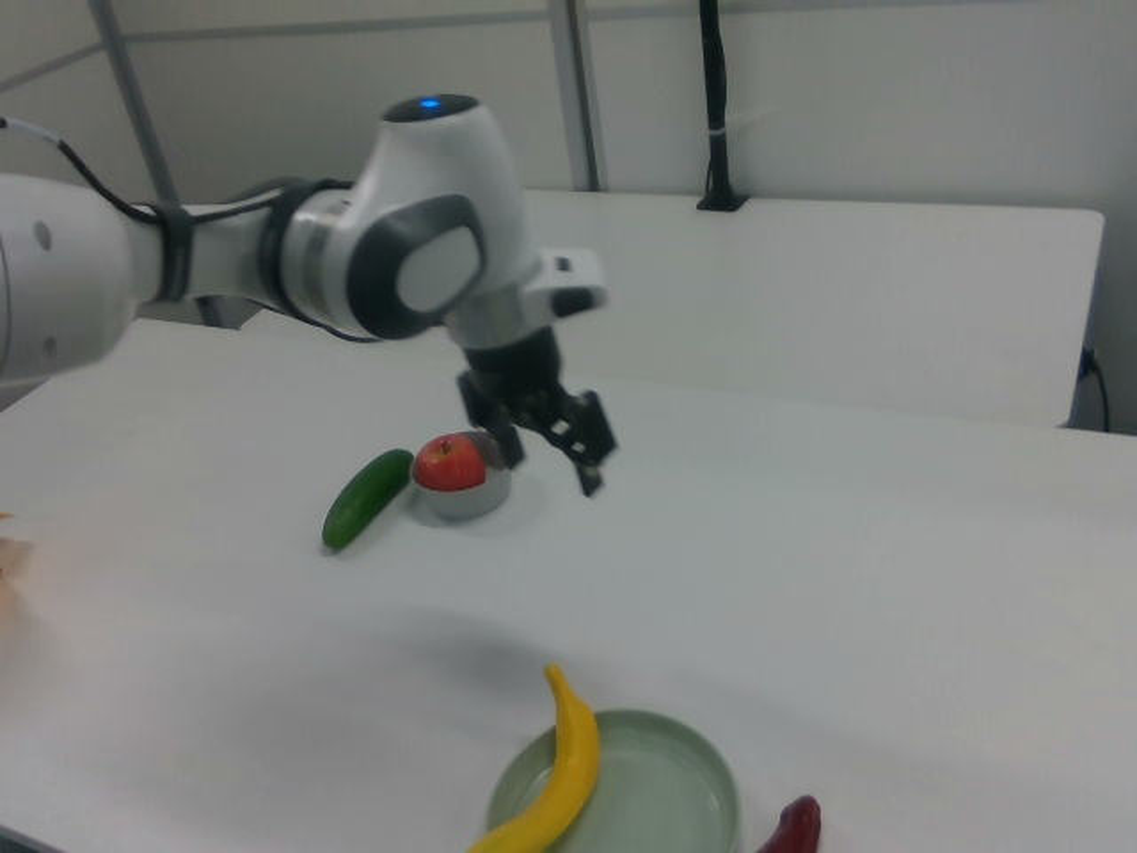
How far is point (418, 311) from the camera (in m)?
0.713
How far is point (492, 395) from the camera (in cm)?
85.1
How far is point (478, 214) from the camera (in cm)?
74.7
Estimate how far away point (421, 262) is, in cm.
70.2
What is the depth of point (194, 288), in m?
0.723
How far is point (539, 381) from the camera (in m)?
0.844
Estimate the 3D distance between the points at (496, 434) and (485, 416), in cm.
2.1
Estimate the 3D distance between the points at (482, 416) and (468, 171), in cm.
27.4
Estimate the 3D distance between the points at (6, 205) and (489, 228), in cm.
32.1
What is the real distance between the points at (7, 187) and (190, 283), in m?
0.190
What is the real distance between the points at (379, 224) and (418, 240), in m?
0.027
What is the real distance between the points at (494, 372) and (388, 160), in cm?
19.1
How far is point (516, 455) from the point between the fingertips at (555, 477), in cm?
4.5
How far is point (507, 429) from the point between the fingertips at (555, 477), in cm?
6.0
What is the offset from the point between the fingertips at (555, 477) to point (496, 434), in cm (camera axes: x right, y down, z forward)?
-5.1, -3.7, -0.6
